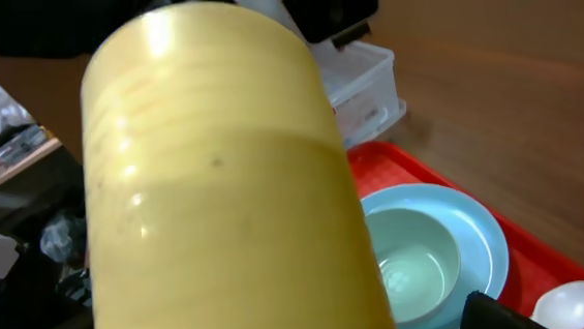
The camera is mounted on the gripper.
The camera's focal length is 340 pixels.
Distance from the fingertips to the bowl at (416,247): 11.5 inches.
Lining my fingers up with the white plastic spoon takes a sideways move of 8.2 inches right.
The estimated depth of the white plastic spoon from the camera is 10.3 inches.
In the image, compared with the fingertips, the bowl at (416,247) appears higher.
